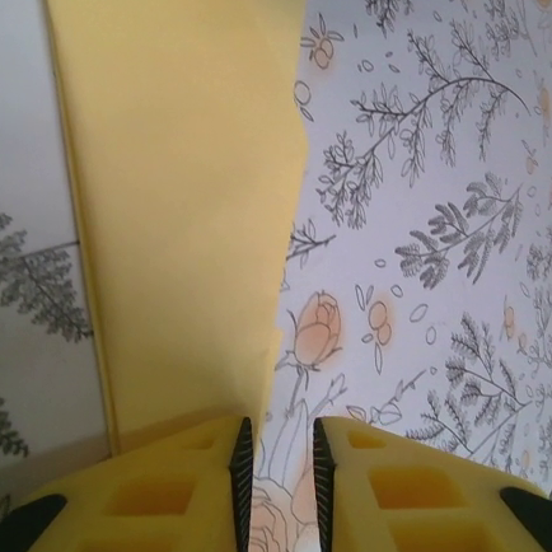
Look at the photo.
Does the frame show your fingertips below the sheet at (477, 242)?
Yes
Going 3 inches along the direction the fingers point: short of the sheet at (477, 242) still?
Yes
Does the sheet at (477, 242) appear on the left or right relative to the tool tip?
Right
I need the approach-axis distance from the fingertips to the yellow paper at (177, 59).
3 centimetres
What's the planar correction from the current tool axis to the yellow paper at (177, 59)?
Left: 2 centimetres, up: 6 centimetres
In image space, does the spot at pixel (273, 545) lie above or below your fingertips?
Below
